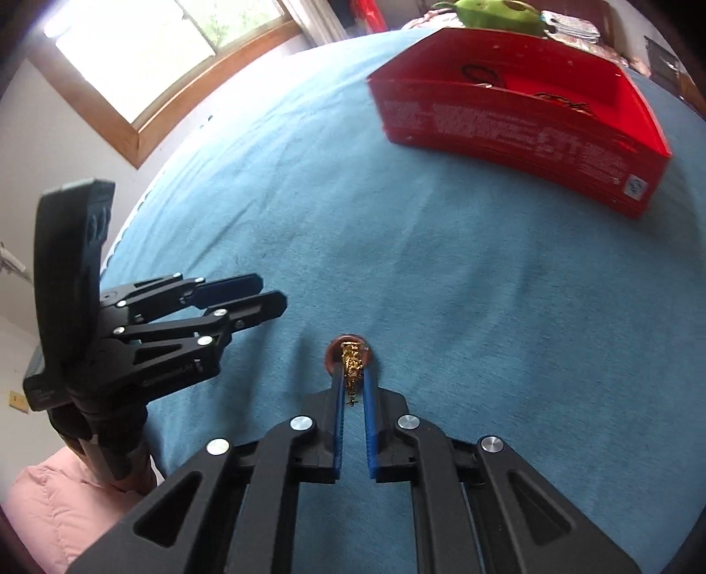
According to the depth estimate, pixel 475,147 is one hundred seventy-five millimetres from the camera.
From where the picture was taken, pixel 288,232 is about two hundred twenty-one millimetres away.
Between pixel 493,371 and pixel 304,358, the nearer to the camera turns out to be pixel 493,371.
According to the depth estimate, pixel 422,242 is one hundred seventy-two millimetres from the camera.
